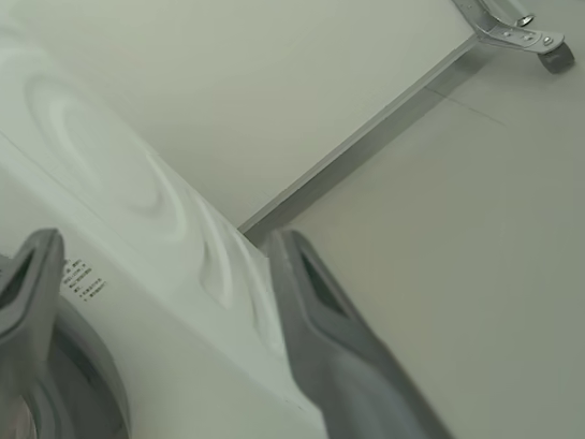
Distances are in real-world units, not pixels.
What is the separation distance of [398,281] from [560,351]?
26.4cm

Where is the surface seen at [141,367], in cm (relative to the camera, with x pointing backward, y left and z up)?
(-49.0, 14.4, -14.5)

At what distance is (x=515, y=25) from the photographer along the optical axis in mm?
1079

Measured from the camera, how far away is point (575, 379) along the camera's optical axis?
60.3cm

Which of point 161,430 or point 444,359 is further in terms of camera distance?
point 444,359

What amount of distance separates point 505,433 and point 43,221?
511 mm

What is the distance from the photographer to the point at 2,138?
0.415 metres

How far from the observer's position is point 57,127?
553 millimetres

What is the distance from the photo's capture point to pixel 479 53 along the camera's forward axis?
1.184 m

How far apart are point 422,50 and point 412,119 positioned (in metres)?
0.148

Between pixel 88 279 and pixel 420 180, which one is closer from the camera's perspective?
pixel 88 279

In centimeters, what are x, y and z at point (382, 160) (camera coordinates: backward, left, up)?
(-114.4, -16.9, 11.7)

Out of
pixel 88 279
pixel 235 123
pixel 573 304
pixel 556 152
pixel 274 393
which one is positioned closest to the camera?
pixel 88 279

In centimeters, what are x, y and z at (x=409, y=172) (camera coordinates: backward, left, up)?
(-105.2, -20.1, 8.5)

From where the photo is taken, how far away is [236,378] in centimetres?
52.3

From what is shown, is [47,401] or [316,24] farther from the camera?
[316,24]

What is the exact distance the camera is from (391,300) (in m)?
0.851

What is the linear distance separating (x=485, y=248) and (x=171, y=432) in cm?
50.1

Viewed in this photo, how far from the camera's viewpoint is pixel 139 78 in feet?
3.167

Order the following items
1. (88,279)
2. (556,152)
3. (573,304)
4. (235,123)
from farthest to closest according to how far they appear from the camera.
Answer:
1. (235,123)
2. (556,152)
3. (573,304)
4. (88,279)

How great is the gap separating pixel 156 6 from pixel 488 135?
60.3 cm

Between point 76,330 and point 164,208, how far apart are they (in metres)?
0.257

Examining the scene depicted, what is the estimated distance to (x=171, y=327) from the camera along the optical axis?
1.579 feet
